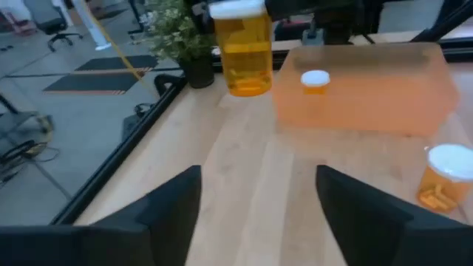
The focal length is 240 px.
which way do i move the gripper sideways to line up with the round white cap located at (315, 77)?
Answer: Right.
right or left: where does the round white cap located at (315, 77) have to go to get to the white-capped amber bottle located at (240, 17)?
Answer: Left.
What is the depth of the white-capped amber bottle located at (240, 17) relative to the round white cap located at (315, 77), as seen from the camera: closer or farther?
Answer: Closer.
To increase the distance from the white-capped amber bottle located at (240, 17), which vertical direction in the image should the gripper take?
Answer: Down.
